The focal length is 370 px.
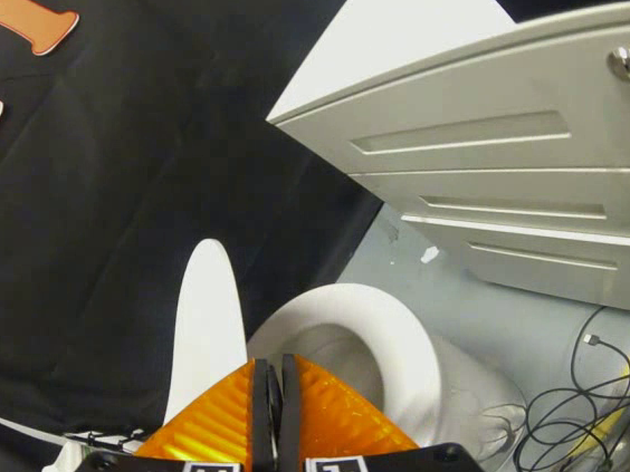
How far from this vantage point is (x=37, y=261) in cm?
78.9

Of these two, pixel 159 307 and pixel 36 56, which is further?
pixel 159 307

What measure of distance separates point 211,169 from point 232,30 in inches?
18.73

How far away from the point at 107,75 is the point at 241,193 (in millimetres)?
552

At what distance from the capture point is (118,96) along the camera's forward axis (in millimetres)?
787

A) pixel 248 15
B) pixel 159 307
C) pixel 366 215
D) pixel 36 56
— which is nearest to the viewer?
pixel 36 56

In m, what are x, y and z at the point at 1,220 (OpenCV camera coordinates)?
(-0.815, -0.034, 0.701)

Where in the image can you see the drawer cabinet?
[521,157]

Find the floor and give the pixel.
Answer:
(532,336)

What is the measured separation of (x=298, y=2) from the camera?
3.015 ft

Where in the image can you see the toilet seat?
(381, 336)

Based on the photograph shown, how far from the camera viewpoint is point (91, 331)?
937 mm

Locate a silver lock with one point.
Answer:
[626, 64]

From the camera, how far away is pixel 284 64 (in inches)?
38.50

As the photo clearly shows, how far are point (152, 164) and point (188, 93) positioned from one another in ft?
0.809

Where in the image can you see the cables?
[576,425]

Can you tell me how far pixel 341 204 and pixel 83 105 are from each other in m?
0.891

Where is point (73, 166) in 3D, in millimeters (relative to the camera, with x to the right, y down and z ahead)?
(-618, -199, 777)

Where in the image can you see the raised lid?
(208, 325)

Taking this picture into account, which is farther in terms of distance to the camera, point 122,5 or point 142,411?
point 142,411

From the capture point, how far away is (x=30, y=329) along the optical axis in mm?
824

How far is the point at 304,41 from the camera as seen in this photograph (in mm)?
974

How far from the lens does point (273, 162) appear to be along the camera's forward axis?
107.6cm
